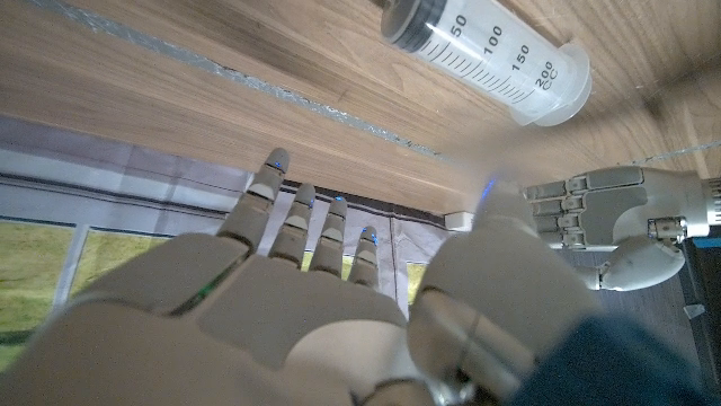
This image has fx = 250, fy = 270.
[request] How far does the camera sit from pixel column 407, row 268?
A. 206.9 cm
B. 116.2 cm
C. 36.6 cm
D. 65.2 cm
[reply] D
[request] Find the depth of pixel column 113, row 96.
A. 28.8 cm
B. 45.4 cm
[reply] A
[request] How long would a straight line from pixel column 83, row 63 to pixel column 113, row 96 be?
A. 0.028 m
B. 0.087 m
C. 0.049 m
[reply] C
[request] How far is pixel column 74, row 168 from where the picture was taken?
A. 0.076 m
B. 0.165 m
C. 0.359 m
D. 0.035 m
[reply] C
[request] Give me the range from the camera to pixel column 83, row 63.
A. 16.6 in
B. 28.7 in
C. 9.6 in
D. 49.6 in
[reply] C
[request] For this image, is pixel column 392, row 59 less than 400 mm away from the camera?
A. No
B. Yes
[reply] B
